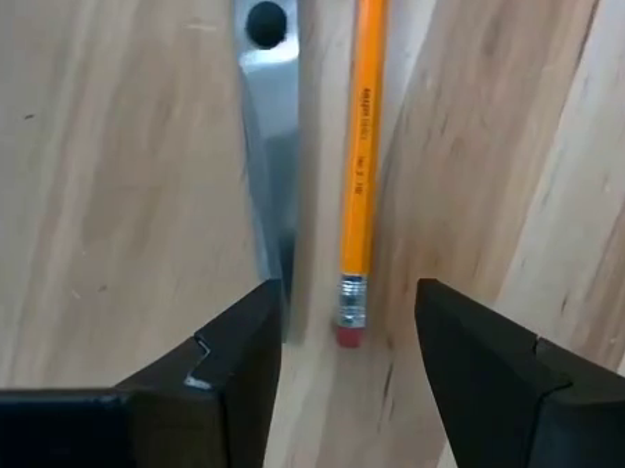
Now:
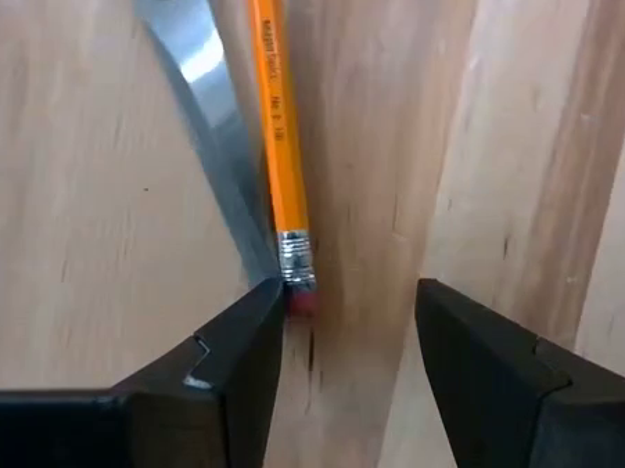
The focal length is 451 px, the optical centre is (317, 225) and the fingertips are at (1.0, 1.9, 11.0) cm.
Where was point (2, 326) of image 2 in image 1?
[113, 330]
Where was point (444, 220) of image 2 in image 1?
[516, 276]
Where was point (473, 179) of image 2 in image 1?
[544, 246]
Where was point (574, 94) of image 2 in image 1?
out of view
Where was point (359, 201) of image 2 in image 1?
[447, 254]
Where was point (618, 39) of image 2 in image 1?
out of view
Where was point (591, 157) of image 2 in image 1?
out of view
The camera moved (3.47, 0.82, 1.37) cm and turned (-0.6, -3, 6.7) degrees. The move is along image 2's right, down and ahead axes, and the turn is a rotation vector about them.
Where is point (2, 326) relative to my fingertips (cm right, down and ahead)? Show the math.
Match in image 1: (113, 330)
Lens distortion: small
Corrected for the turn = (113, 330) rotated by (0.6, 3, -6.7) degrees = (154, 344)
Shift in x = 154 - 2 = 152 px
Pixels from centre = 154 - 317 = -163 px
Depth = (focal length * move right - pixels from centre * move ahead) / shift = (451 * 3.47 - (-163) * 1.37) / 152 = (1564.97 - (-223.31)) / 152 = 1788.28 / 152 = 11.8 cm
Right of the camera ≈ -8.4 cm
Down from the camera ≈ 2.7 cm
Offset = (right, down, depth) - fingertips = (-8.4, 2.7, 11.8) - (1.0, 1.9, 11.0) = (-9.4, 0.8, 0.8) cm
Between the fingers? no
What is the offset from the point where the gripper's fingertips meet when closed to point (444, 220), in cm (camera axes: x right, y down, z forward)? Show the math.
Match in image 1: (516, 276)
Lens distortion: small
Corrected for the turn = (516, 276) rotated by (0.6, 3, -6.7) degrees = (549, 247)
Shift in x = 549 - 444 = 105 px
Pixels from centre = 549 - 317 = 232 px
Depth = (focal length * move right - pixels from centre * move ahead) / shift = (451 * 3.47 - 232 * 1.37) / 105 = (1564.97 - 317.84) / 105 = 1247.13 / 105 = 11.9 cm
Right of the camera = (x - centre x) * depth / focal length = (444 - 317) * 11.9 / 451 = 3.4 cm
Down from the camera = (y - centre y) * depth / focal length = (220 - 225) * 11.9 / 451 = -0.1 cm
Offset = (right, down, depth) - fingertips = (3.4, -0.1, 11.9) - (1.0, 1.9, 11.0) = (2.4, -2.0, 0.9) cm
Between the fingers? maybe
